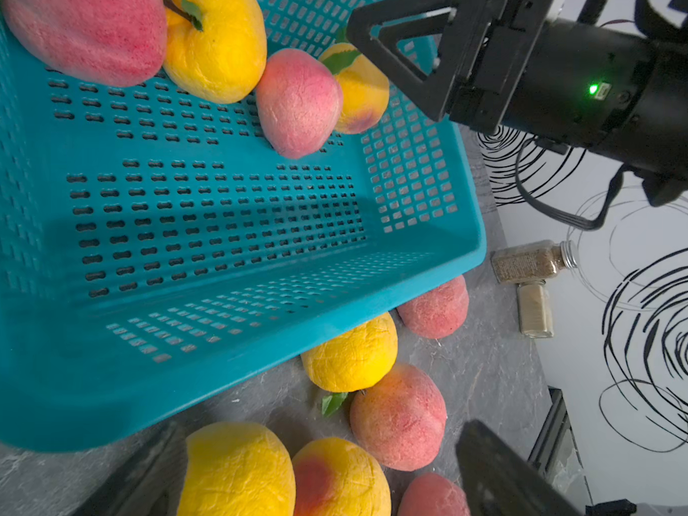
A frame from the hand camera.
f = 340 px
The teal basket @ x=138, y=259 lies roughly 0.164m from the fingertips.
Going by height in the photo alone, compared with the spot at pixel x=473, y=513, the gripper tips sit higher.
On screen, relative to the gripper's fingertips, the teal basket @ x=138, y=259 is higher.
